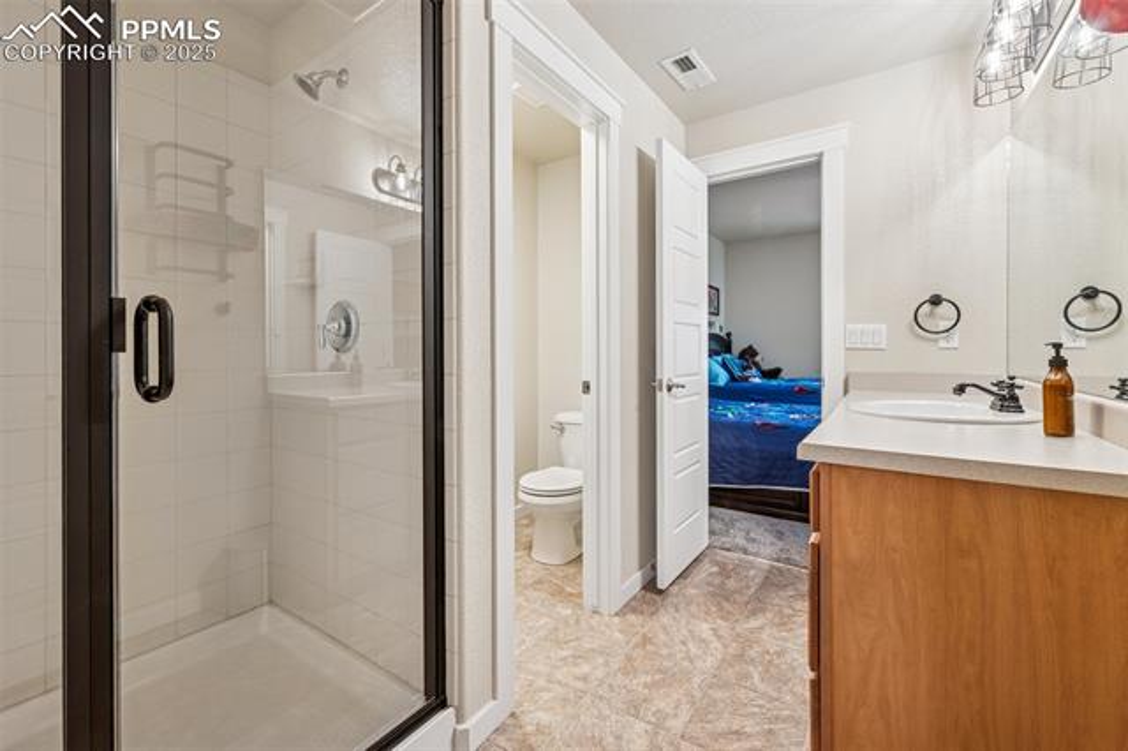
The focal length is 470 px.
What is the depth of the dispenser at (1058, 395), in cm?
112.1
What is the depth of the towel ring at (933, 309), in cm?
201.3
